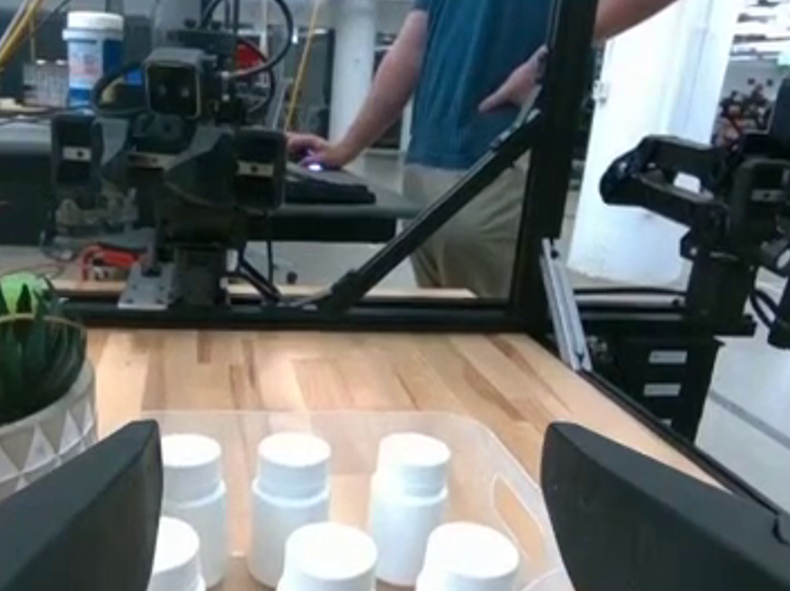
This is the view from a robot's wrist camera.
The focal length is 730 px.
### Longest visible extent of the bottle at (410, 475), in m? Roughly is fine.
0.08 m.

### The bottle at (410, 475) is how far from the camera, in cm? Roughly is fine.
About 37 cm from the camera.

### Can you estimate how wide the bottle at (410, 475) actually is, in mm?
About 39 mm, judging by the image.

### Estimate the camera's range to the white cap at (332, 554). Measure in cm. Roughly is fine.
Around 30 cm.

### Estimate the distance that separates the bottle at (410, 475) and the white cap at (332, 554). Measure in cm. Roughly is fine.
Looks like 9 cm.

